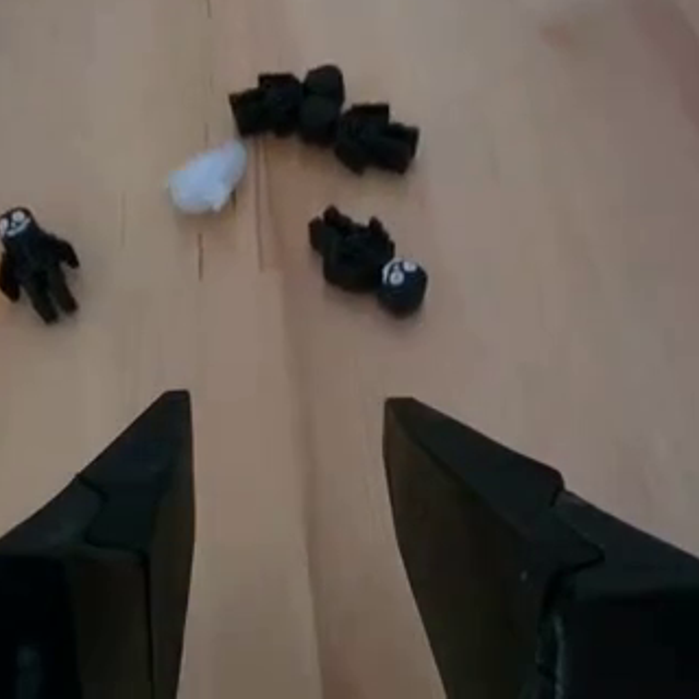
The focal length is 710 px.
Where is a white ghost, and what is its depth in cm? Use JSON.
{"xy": [204, 182], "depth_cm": 19.2}
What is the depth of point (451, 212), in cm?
19.0
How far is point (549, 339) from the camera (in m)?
0.17
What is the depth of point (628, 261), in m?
0.18
